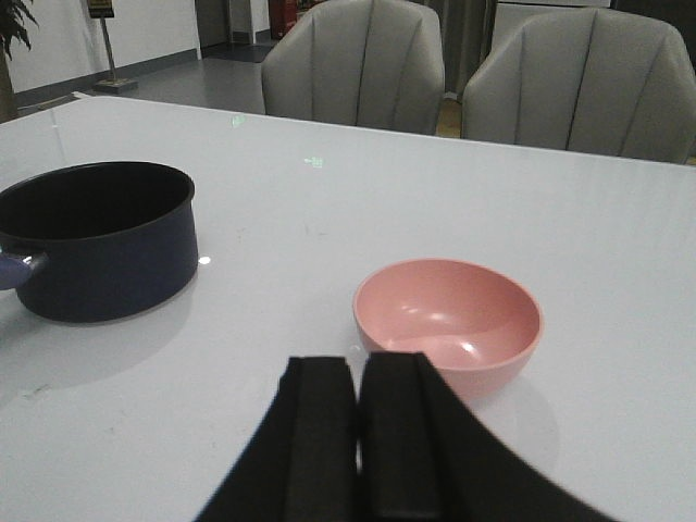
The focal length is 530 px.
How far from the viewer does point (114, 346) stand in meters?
0.434

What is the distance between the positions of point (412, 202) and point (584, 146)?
2.432ft

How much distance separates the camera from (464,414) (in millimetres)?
93

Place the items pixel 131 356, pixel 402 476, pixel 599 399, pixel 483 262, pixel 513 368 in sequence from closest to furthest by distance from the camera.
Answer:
pixel 402 476 < pixel 513 368 < pixel 599 399 < pixel 131 356 < pixel 483 262

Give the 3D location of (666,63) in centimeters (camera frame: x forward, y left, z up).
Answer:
(110.0, -65.5, 37.7)

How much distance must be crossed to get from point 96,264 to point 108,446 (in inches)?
5.77

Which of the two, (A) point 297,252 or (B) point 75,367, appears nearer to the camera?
(B) point 75,367

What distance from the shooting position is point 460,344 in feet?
1.414

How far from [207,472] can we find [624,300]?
0.394 m

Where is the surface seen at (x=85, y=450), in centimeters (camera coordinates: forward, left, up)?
(34.6, 16.6, -13.0)

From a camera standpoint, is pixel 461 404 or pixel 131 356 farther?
pixel 131 356

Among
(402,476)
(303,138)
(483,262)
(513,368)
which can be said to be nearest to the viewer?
(402,476)

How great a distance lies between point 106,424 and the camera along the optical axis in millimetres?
365

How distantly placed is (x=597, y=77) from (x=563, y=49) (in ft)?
0.321

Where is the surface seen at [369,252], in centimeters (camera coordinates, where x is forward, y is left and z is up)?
(57.1, -2.6, -0.5)

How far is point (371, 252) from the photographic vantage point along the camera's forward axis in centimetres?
57.1

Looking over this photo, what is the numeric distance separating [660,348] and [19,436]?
48.3cm

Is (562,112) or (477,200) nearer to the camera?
(477,200)

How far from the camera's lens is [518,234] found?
2.008 feet

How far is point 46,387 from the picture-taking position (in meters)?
0.394

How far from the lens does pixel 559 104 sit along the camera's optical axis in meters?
1.236

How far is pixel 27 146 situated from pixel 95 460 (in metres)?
0.677

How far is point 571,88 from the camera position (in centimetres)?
122.4
